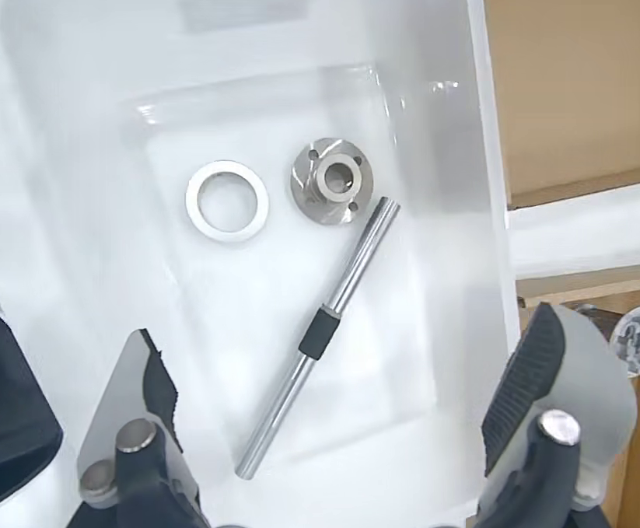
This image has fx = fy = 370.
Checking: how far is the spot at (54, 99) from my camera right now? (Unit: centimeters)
19 centimeters
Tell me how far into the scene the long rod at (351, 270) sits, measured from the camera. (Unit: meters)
0.27 meters
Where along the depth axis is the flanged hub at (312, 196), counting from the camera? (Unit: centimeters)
26 centimeters
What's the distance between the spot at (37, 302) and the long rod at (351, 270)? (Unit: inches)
8 inches
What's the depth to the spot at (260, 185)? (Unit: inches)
10 inches
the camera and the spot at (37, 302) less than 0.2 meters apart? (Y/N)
N
